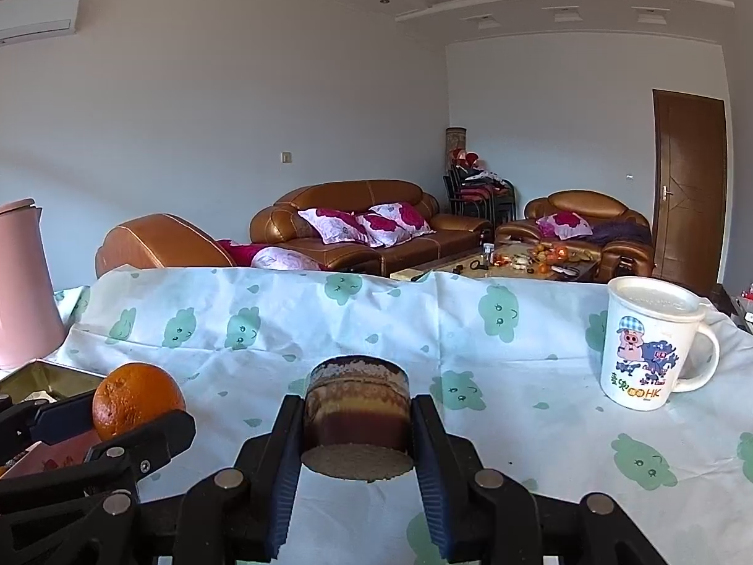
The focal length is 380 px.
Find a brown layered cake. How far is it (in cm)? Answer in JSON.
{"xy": [355, 433], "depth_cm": 9.7}
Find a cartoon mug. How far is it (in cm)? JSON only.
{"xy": [653, 319], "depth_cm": 22.5}
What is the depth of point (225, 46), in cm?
227.7
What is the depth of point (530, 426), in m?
0.26
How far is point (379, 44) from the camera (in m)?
3.30
